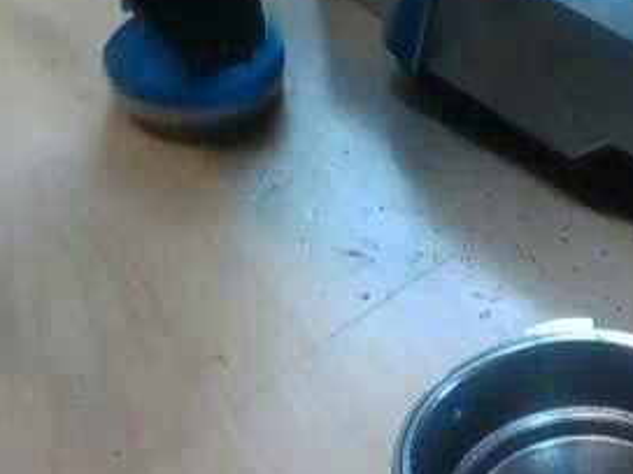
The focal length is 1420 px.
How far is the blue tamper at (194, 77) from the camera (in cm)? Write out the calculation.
True size ≈ 4.7 cm
Edge pixels: (107, 76), (282, 79)
Size in pixels = √((282 − 107)² + (79 − 76)²) = 175 px
Depth = focal length × true size ÷ size in pixels = 1420 × 4.7 ÷ 175 = 38.1 cm
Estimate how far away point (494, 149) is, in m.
0.377
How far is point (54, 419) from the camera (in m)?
0.318
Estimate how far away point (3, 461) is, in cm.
31.0
